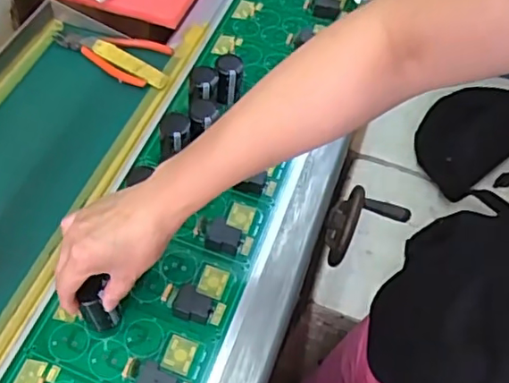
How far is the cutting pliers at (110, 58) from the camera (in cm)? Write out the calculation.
Edges: (69, 34), (159, 89)
Actual span across the view: about 13.2 cm
Span in pixels = sqrt((159 - 69)^2 + (89 - 34)^2) = 105 px
Focal length: about 570 px
Depth = focal length * actual span / span in pixels = 570 * 13.2 / 105 = 71.7 cm
